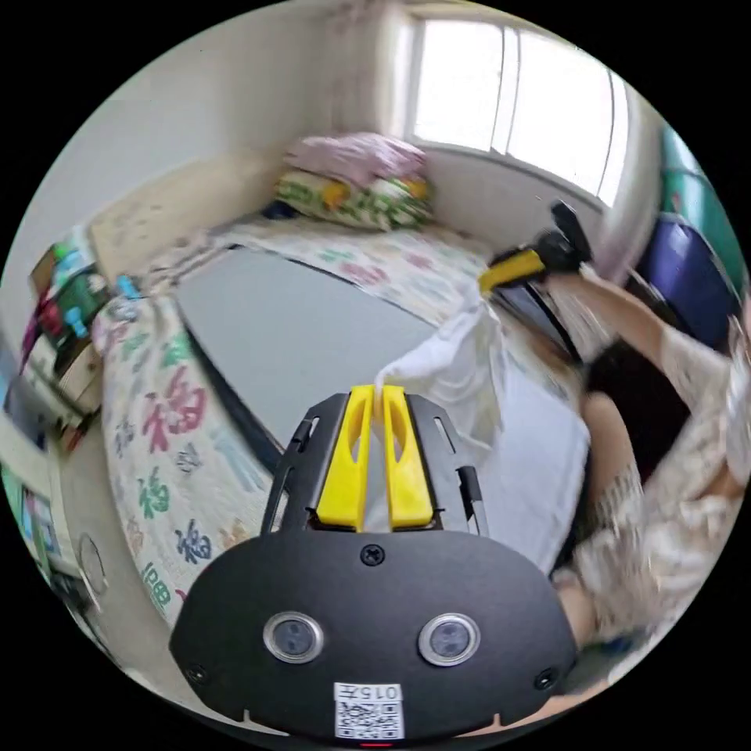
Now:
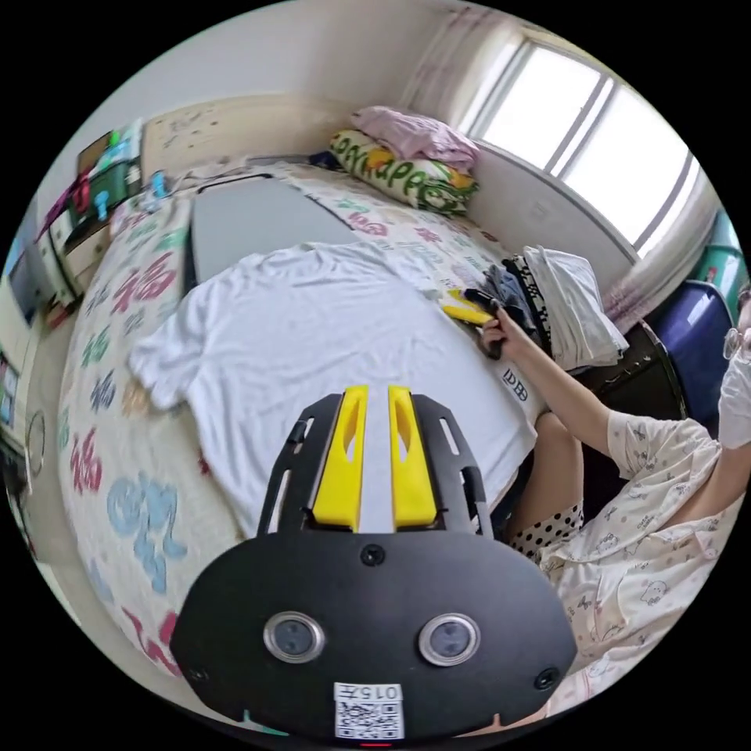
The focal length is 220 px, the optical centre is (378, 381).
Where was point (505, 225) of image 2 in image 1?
[471, 220]
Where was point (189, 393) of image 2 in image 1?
hidden
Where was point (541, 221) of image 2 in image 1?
[503, 205]
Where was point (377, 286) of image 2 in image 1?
[422, 338]
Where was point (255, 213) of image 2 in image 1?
[252, 294]
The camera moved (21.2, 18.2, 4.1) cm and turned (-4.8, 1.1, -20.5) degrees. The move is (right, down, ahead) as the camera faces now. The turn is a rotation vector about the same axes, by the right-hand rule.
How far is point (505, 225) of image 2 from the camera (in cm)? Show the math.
In image 1: (471, 220)
Lens distortion: too large to triangulate
Estimated depth ≈ 163.1 cm
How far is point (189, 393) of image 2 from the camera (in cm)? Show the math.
In image 1: hidden, so can't triangulate
Estimated depth ≈ 41.6 cm
